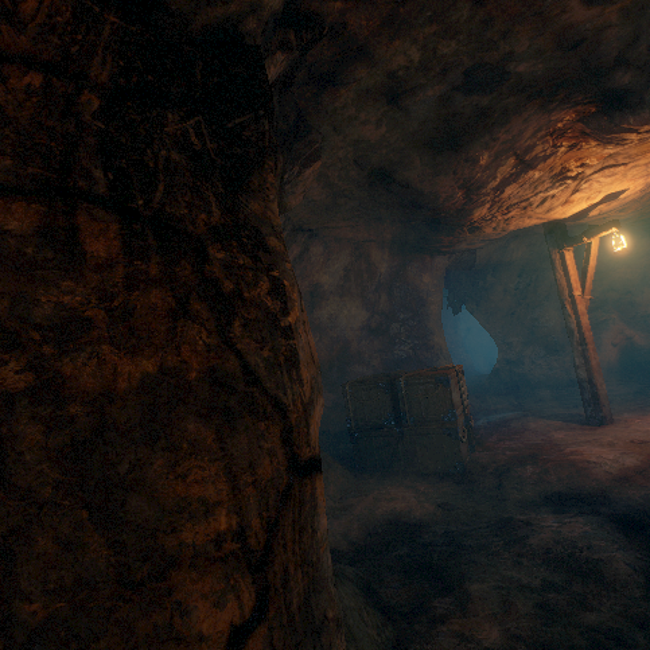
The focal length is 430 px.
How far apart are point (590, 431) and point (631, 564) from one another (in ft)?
19.9

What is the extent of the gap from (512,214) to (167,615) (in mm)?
8435

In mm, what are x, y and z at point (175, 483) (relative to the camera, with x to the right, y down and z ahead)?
(-728, 763, 2095)

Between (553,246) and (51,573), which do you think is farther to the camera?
(553,246)

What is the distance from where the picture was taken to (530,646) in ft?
11.1

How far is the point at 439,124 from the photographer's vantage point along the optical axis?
226 inches

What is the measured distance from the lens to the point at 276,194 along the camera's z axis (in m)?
3.05

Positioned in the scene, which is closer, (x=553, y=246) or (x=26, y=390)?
(x=26, y=390)

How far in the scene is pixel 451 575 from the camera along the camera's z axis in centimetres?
448

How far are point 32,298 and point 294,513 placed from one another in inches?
69.3

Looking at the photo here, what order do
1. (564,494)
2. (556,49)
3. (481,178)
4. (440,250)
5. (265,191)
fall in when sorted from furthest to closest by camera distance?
(440,250)
(481,178)
(564,494)
(556,49)
(265,191)

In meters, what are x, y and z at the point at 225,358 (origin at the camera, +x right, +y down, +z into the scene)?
(-0.54, 0.18, 2.30)

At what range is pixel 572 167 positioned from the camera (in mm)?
7491

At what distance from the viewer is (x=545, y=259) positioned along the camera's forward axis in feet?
50.6

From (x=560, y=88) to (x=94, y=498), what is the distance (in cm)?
646

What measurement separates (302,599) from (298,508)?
465mm

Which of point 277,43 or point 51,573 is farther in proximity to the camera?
point 277,43

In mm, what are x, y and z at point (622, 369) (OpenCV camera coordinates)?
(10670, 1536, 16375)

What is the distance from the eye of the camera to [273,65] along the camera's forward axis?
3493mm

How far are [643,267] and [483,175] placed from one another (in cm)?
1432

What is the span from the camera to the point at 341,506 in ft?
21.9

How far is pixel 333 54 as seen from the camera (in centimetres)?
402

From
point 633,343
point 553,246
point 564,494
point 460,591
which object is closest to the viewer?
point 460,591
